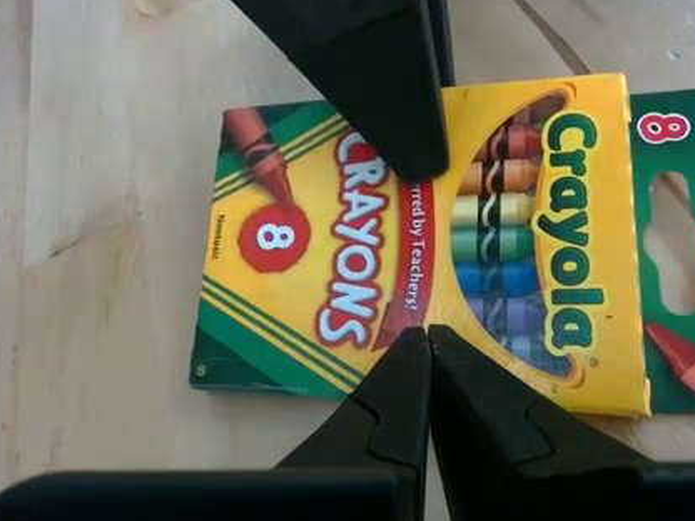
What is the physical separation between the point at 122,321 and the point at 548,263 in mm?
100

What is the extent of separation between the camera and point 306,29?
10.3cm

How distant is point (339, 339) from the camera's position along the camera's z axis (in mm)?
106

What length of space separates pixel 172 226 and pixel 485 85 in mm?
85

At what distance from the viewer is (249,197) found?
0.127 meters

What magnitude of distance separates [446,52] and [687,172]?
6.0 centimetres

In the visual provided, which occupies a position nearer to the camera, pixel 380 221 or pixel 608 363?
pixel 608 363

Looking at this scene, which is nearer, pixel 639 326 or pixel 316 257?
pixel 639 326

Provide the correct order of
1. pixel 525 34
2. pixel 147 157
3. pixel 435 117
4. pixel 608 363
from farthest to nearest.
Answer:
pixel 147 157 → pixel 525 34 → pixel 435 117 → pixel 608 363

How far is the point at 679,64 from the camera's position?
116mm

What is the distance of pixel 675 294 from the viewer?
0.096 m

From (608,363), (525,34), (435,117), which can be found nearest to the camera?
(608,363)

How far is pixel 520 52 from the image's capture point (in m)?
0.132

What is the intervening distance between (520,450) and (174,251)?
10.4cm

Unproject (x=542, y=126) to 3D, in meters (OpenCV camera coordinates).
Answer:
(0.040, -0.027, 0.109)

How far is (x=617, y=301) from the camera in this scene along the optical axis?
91mm

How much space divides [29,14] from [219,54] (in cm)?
10.0

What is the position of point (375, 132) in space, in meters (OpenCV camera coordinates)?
(0.006, -0.026, 0.111)

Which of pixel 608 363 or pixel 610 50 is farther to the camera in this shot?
pixel 610 50

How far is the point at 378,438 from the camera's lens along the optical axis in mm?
65

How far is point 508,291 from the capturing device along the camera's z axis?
0.323ft

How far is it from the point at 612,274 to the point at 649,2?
0.077m

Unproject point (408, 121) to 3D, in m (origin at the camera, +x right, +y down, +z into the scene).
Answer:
(0.012, -0.028, 0.110)
